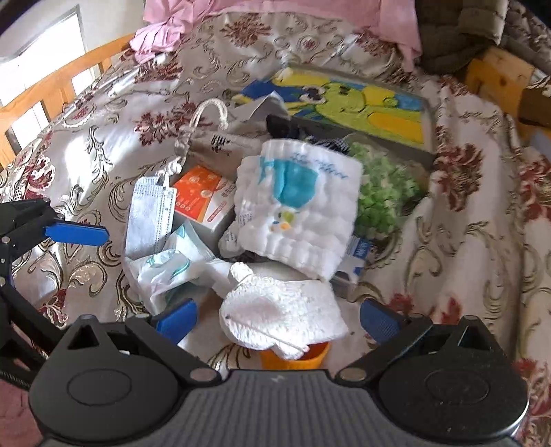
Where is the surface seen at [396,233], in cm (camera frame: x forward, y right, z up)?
(26.1, 12.9, 0.6)

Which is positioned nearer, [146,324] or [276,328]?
[146,324]

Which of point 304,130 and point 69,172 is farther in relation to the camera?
point 69,172

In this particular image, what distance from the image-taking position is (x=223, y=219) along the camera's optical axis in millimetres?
258

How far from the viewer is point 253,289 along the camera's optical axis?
0.18 metres

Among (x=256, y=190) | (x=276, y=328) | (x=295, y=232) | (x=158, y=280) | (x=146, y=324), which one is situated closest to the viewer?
(x=146, y=324)

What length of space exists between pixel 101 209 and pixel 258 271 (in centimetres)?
24.4

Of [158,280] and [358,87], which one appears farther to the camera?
[358,87]

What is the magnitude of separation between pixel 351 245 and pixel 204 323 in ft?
0.52

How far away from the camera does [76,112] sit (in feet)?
1.14

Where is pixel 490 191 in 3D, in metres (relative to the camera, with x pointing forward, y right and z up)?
(0.241, 0.272, 0.061)

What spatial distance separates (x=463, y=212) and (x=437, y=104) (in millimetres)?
295

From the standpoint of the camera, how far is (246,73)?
517 mm

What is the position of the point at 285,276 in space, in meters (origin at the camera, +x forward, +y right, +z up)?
(0.212, 0.005, -0.031)

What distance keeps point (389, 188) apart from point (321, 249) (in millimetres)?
124

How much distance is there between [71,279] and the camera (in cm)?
21.4

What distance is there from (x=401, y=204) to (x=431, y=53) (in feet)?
2.11

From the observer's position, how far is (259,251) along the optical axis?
222mm

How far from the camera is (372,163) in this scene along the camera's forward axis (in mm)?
285

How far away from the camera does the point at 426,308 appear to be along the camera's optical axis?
0.22 meters

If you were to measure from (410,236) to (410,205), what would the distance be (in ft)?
0.15

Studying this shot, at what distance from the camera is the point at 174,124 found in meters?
0.37

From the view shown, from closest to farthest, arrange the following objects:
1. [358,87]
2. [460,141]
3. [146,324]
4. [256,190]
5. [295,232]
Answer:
[146,324] → [295,232] → [256,190] → [460,141] → [358,87]
